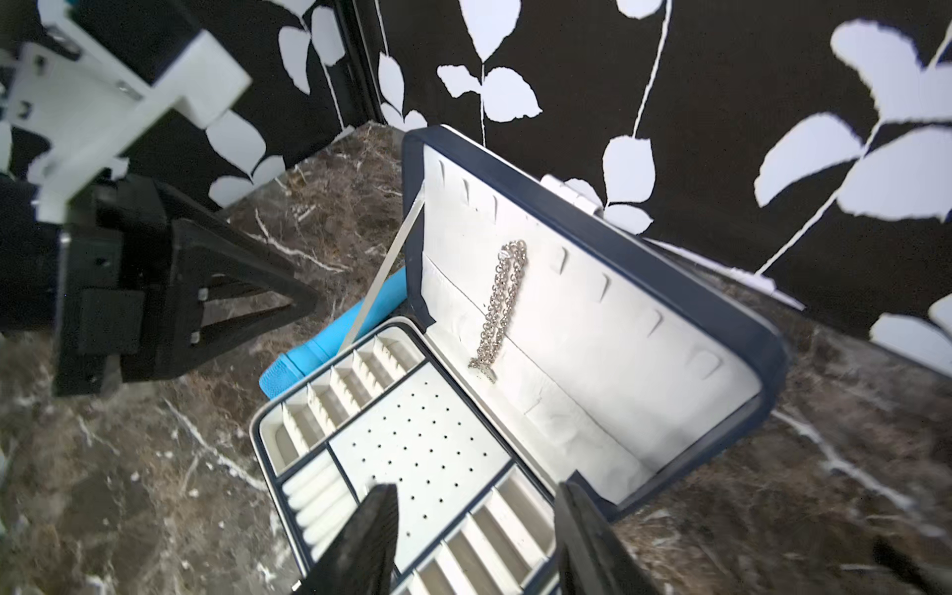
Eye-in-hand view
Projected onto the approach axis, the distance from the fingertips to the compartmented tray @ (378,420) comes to five inches.
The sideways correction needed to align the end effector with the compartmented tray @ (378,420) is three inches to the left.
